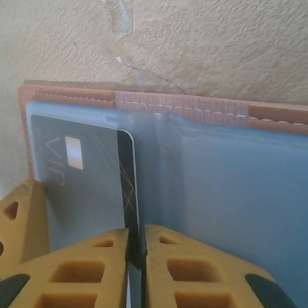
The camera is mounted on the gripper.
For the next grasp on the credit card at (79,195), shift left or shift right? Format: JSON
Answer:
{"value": "left"}
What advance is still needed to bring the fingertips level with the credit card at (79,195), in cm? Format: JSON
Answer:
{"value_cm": 1.9}
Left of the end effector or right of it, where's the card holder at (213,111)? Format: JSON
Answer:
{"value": "right"}
